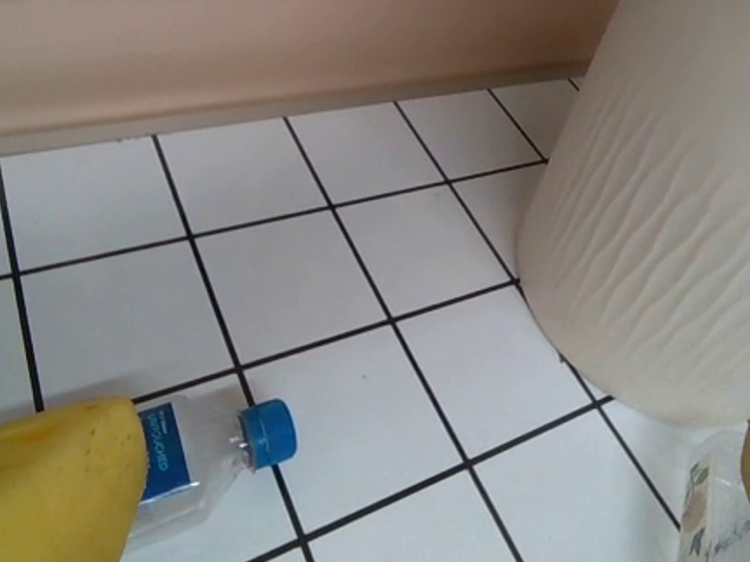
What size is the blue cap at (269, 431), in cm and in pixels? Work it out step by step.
True size ≈ 2.9 cm
Endpoints: (260, 404), (280, 462)
Size in pixels = √((280 − 260)² + (462 − 404)²) = 61 px
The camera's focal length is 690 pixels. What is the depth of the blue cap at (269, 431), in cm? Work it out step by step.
Depth = focal length × true size / size in pixels = 690 × 2.9 / 61 = 32.8 cm
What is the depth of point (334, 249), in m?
0.470
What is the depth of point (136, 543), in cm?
31.7
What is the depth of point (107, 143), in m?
0.481
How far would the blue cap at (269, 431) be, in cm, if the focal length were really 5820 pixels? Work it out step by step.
Depth = focal length × true size / size in pixels = 5820 × 2.9 / 61 = 276.7 cm
